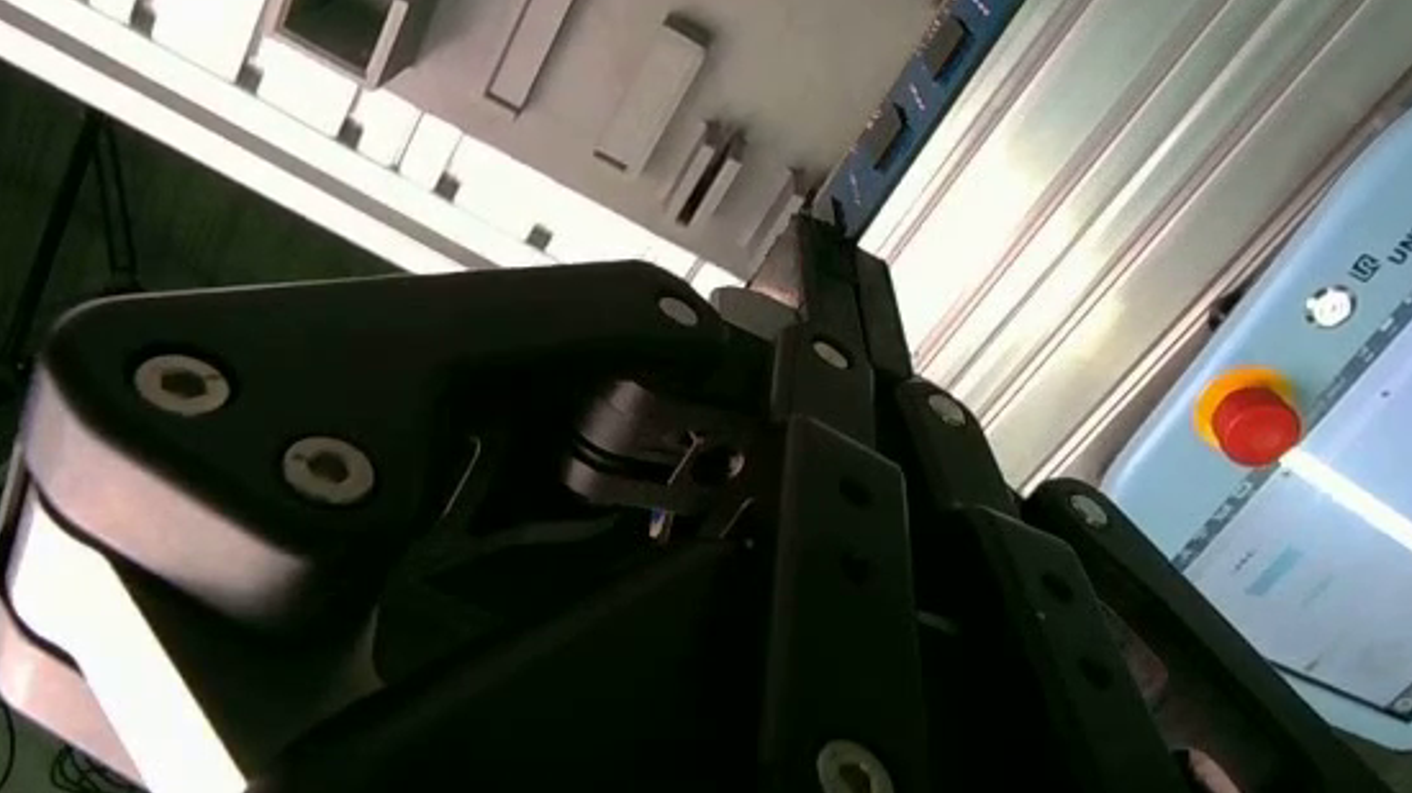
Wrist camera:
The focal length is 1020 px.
distance from camera to the red button: 14.5 inches
required jaw opening for the red button: 1.1 inches
